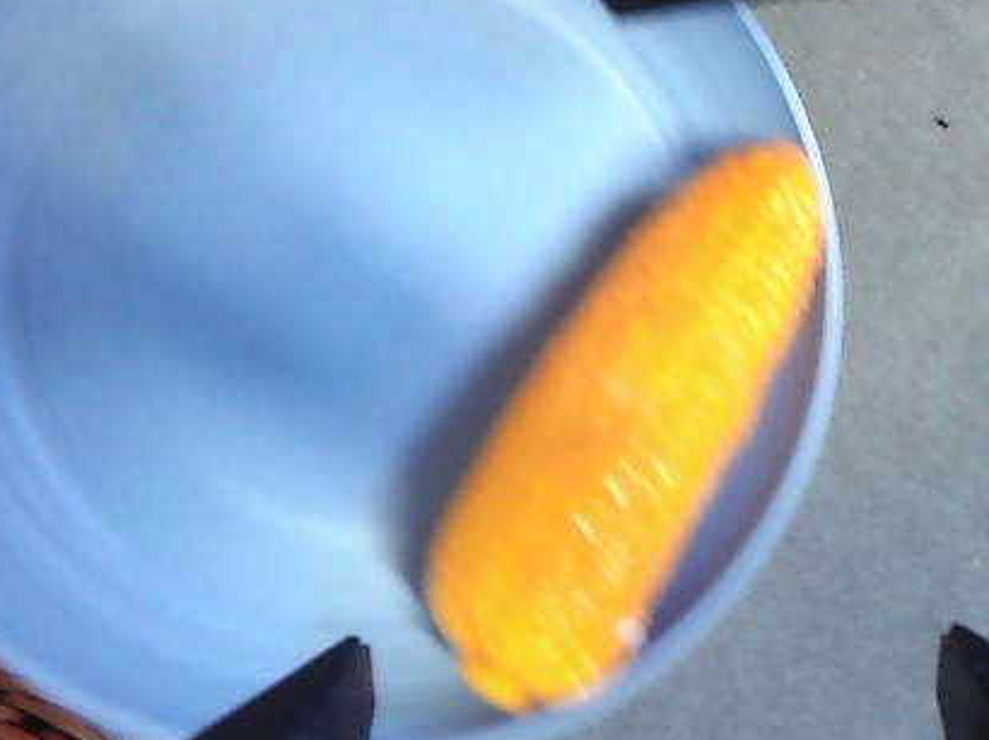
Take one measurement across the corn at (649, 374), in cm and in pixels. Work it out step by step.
Physical span ≈ 14.6 cm
Edge pixels: (481, 693), (771, 145)
Span in pixels = sqrt((771 - 481)^2 + (693 - 145)^2) = 620 px
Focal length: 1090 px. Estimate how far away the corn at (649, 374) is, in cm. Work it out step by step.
Distance from the camera = focal length * physical span / span in pixels = 1090 * 14.6 / 620 = 25.7 cm
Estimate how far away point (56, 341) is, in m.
0.232
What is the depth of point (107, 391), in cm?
23.5
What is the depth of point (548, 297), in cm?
28.0
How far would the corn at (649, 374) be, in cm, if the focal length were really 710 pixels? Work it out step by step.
Distance from the camera = focal length * physical span / span in pixels = 710 * 14.6 / 620 = 16.7 cm
